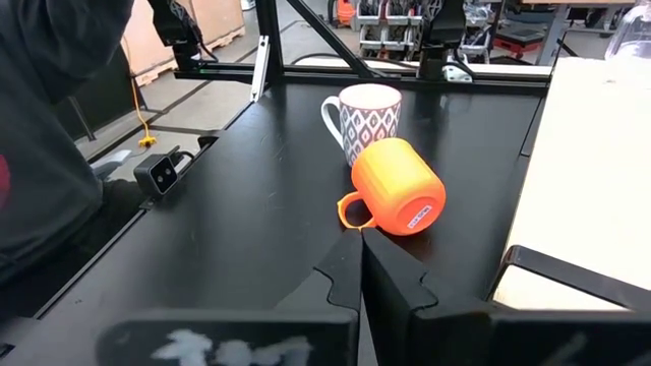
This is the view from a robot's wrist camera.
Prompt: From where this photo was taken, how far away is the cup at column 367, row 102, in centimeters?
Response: Approx. 42.2cm.

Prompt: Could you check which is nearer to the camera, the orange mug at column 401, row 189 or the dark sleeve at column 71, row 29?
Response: The orange mug.

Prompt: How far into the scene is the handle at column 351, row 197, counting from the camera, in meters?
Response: Approx. 0.408m.

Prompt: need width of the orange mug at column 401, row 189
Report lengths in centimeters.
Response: Approx. 10.6cm.

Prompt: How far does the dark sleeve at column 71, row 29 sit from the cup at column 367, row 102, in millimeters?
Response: Approx. 480mm.

